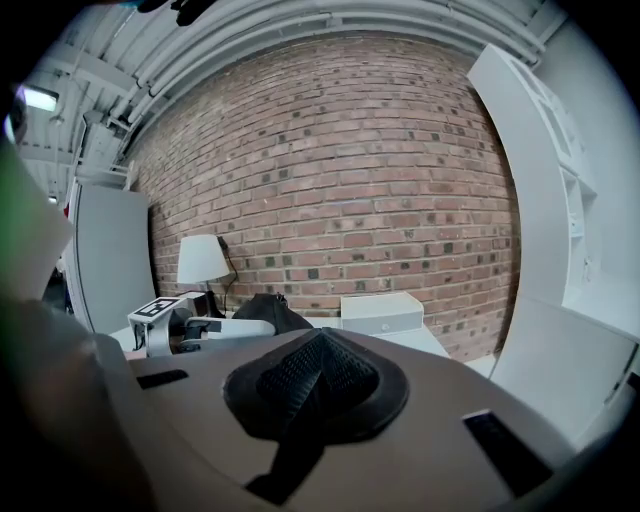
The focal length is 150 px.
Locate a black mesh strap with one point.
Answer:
[314, 375]

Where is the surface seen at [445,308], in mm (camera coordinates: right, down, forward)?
(520, 227, 508)

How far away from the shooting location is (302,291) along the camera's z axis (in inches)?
23.55

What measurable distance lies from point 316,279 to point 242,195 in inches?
19.43

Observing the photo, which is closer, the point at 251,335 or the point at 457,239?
the point at 251,335

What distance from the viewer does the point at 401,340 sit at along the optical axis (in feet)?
1.179

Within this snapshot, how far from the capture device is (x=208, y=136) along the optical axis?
2.046 feet

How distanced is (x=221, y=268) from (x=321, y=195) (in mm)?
484

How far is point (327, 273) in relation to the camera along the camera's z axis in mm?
575

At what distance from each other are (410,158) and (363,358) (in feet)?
2.238

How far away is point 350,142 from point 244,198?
0.506 metres

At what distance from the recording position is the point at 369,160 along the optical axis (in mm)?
511

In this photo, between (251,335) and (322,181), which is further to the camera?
(322,181)

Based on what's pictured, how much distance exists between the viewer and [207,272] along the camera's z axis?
480 millimetres

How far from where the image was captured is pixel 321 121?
1.720ft

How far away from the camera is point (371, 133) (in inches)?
19.61

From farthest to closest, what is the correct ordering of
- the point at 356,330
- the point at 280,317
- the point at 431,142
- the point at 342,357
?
the point at 431,142
the point at 356,330
the point at 280,317
the point at 342,357

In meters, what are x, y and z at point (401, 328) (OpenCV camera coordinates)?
(0.236, 0.219, 0.389)
